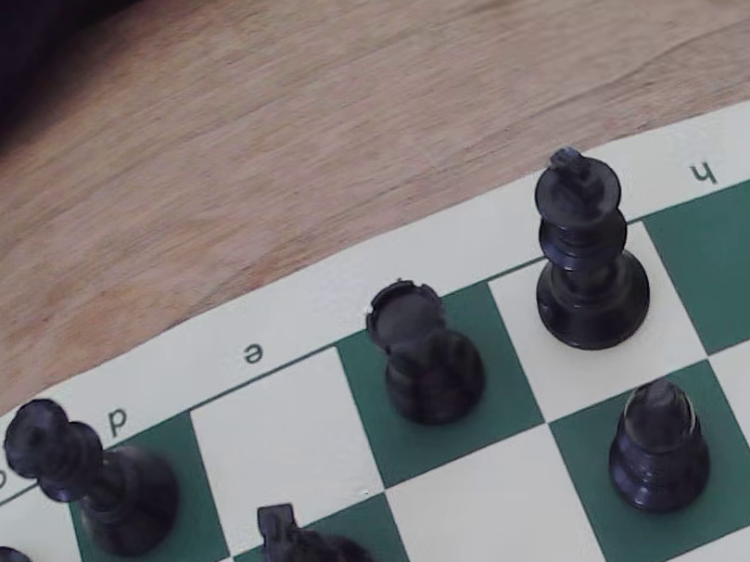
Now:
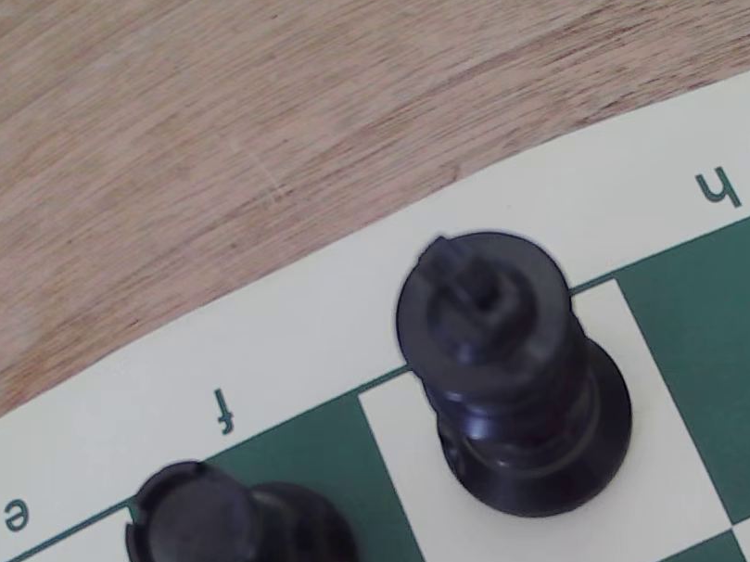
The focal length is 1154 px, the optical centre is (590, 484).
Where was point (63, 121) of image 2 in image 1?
[286, 120]
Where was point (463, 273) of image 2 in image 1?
[573, 159]
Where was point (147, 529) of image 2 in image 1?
[377, 318]
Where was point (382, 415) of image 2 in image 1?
[502, 293]
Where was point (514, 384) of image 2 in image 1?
[591, 225]
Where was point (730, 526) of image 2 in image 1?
[707, 357]
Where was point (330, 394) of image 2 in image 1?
[471, 281]
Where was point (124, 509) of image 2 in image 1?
[333, 347]
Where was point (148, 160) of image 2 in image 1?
[349, 147]
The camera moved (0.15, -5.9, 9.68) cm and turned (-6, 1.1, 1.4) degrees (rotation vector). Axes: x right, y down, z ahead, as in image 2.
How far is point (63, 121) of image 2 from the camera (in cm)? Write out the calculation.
In image 1: (286, 120)
Lens distortion: too large to triangulate
Depth by eye ≈ 16.2 cm
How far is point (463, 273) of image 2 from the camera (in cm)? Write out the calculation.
In image 1: (573, 159)
Lens distortion: too large to triangulate
Depth by eye ≈ 8.8 cm
